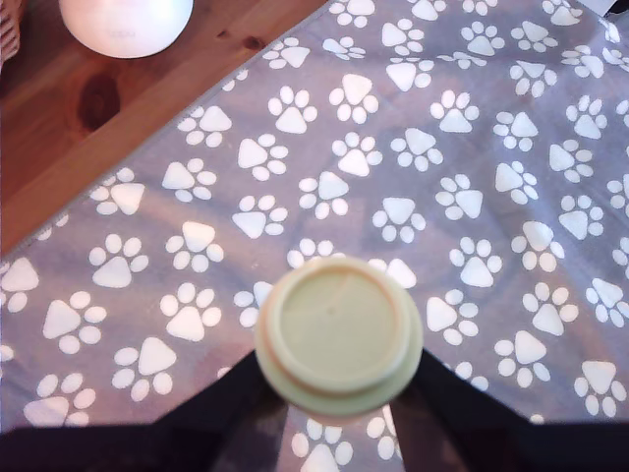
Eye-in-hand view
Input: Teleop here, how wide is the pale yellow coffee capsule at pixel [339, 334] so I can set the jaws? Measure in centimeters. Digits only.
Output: 3.1
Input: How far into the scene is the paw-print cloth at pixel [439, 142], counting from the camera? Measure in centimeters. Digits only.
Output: 30.3
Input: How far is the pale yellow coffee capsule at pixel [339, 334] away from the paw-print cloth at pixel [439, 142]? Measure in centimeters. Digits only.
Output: 24.7
